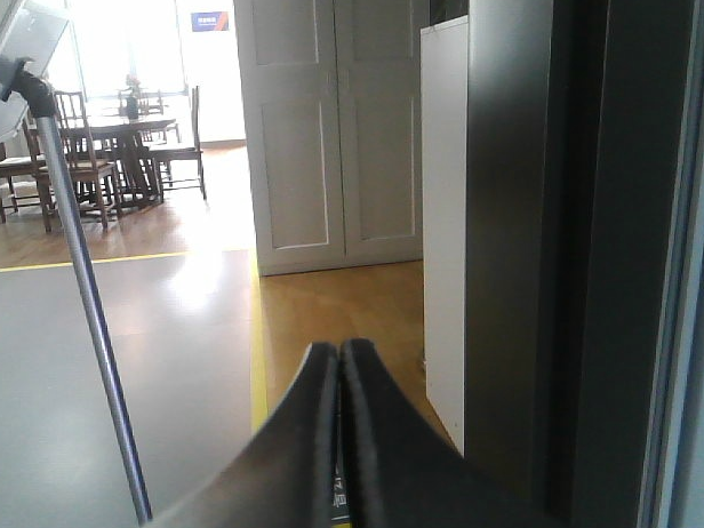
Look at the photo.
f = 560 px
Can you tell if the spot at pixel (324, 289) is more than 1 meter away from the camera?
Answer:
yes
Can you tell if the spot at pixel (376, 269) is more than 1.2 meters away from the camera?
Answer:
yes
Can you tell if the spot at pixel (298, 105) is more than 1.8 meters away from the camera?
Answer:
yes
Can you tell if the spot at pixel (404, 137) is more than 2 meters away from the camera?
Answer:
yes
